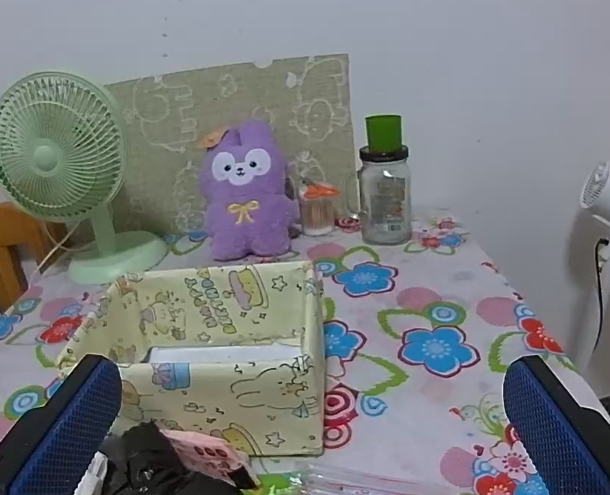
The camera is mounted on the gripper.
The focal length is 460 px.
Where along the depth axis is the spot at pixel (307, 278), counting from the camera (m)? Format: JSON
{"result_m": 0.399}
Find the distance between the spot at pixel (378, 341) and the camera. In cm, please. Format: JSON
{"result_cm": 45.9}
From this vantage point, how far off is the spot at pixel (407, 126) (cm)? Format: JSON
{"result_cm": 74.5}
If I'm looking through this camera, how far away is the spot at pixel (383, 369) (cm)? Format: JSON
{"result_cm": 41.6}
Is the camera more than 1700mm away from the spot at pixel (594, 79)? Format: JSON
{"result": false}
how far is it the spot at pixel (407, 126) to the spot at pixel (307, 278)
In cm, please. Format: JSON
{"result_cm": 45.1}
